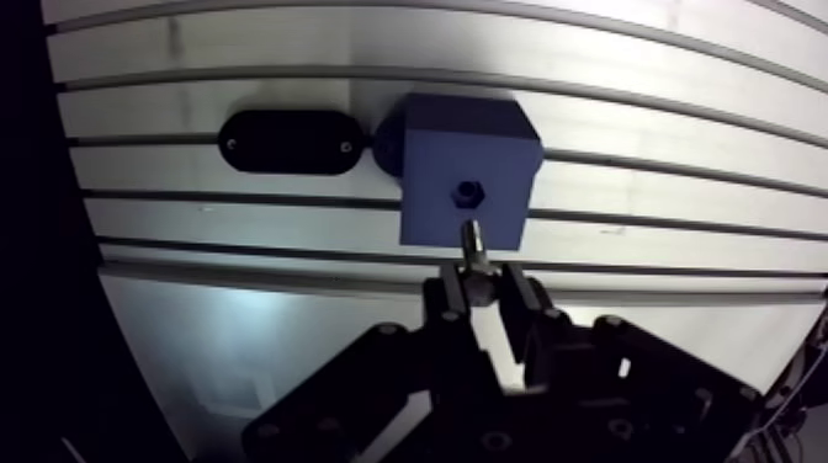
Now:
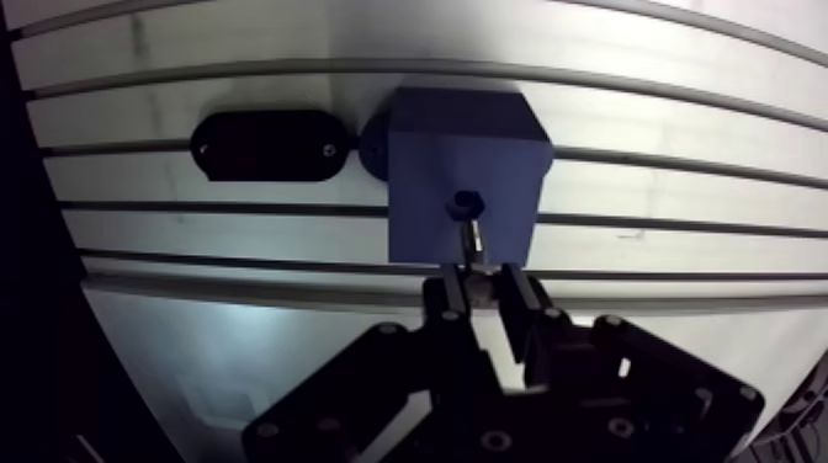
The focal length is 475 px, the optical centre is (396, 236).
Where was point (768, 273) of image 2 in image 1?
[741, 270]
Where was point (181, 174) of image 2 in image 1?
[205, 166]
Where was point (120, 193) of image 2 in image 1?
[144, 183]
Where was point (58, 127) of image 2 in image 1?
[87, 118]
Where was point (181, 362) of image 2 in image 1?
[190, 348]
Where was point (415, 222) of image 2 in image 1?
[425, 208]
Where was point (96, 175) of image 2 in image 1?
[122, 165]
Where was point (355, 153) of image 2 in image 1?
[369, 150]
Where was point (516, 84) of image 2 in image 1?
[512, 93]
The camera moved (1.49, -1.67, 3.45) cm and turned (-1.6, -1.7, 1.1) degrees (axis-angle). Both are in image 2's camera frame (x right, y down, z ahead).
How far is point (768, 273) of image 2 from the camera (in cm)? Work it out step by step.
Same point in image 1: (741, 270)
Lens distortion: too large to triangulate
Estimated depth ≈ 33.2 cm
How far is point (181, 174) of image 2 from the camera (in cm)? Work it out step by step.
Same point in image 1: (205, 166)
Lens distortion: too large to triangulate
Estimated depth ≈ 30.6 cm
